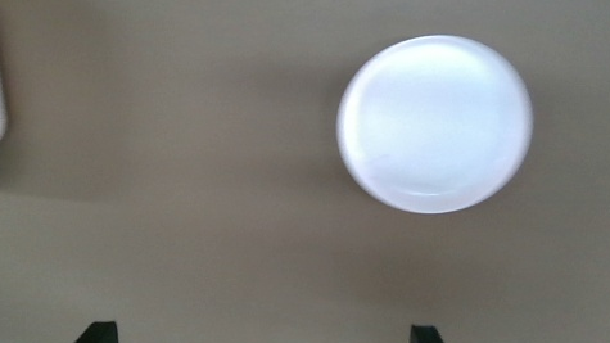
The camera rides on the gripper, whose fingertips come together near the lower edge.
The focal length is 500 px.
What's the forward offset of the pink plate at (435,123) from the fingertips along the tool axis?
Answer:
About 0.354 m
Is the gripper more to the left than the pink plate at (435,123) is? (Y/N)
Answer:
Y
